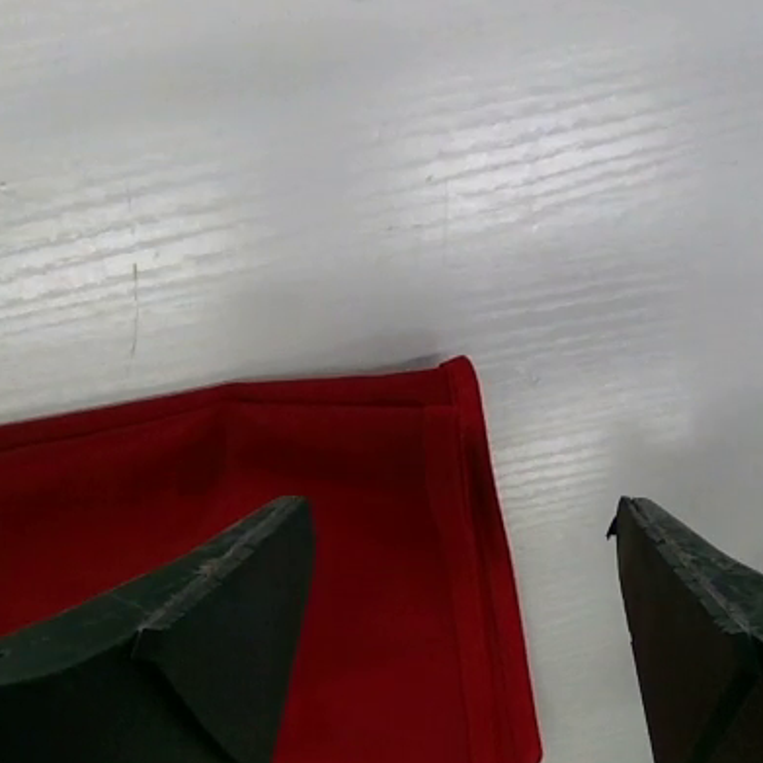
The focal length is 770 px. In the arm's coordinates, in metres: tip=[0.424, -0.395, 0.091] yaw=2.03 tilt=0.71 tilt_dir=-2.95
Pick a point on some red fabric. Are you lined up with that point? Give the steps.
Red fabric: at (0, 525)
Where the gripper would land if lowered vertically: (423, 444)
Gap right in the image: about -0.109 m
Gap up in the image: about -0.018 m
Image right, in the arm's axes = (cos(yaw), sin(yaw)) = (cos(2.03), sin(2.03)) = (-0.443, 0.896)
Image up, in the arm's axes = (-sin(yaw), cos(yaw)) = (-0.896, -0.443)
Move = gap right * image right + gap up * image up = -0.109 * (-0.443, 0.896) + (-0.018) * (-0.896, -0.443) = (0.064, -0.090) m
Goal = tip + move = (0.424, -0.395) + (0.064, -0.090) = (0.488, -0.485) m
Length of the move = sqrt(0.064^2 + (-0.090)^2) = 0.110 m
Lined up (within 0.02 m)? 0.110 >= 0.02, so no
